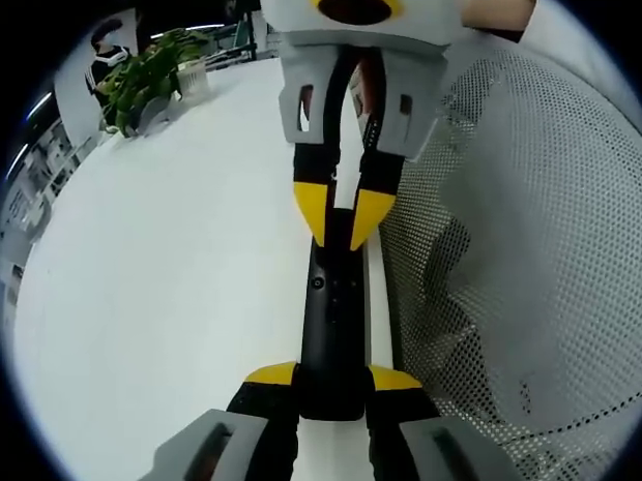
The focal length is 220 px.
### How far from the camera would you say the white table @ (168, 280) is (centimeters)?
16.1 cm.

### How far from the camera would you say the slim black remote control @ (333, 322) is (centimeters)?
13.2 cm.

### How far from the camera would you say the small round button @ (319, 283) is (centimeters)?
14.8 cm.

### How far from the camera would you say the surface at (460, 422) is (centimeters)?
3.7 cm.

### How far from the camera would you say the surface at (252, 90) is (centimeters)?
47.0 cm.

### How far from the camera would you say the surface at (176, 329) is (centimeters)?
13.6 cm.

